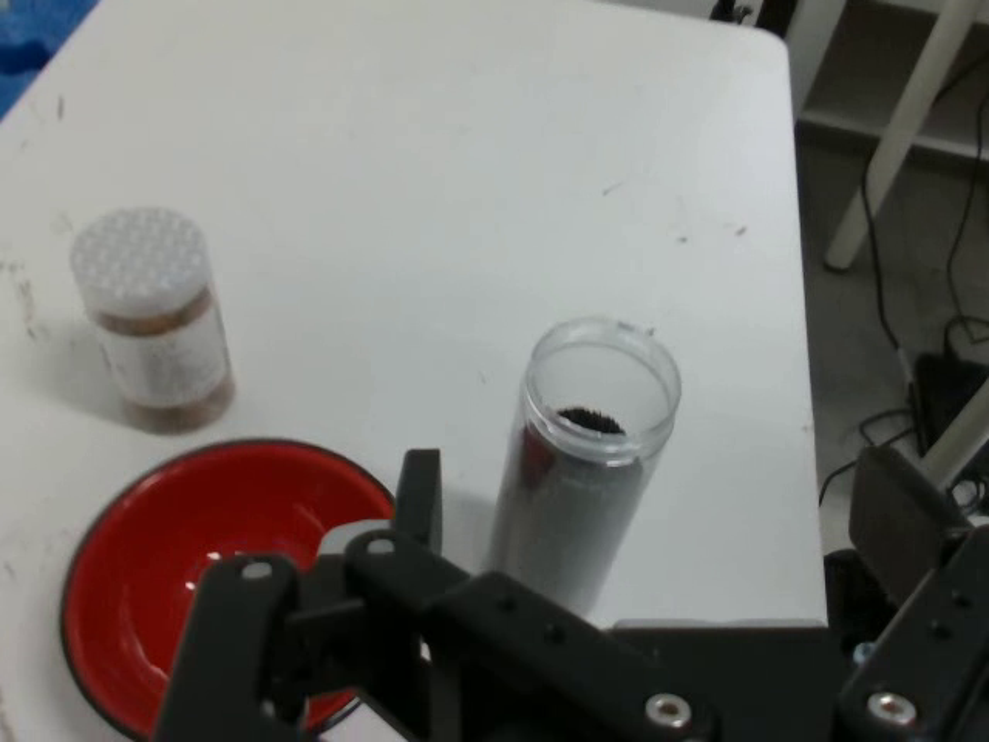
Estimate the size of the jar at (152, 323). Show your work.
Physical size ≈ 12.8 cm
Edge pixels: (128, 208), (175, 432)
Size in the image = √((175 − 128)² + (432 − 208)²) = 229 px
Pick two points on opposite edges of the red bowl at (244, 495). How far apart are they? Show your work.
Physical size ≈ 14.6 cm
Edge pixels: (71, 673), (318, 448)
Size in the image = √((318 − 71)² + (673 − 448)²) = 334 px
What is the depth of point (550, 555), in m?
0.422
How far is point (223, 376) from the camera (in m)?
0.530
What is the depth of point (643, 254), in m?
0.671
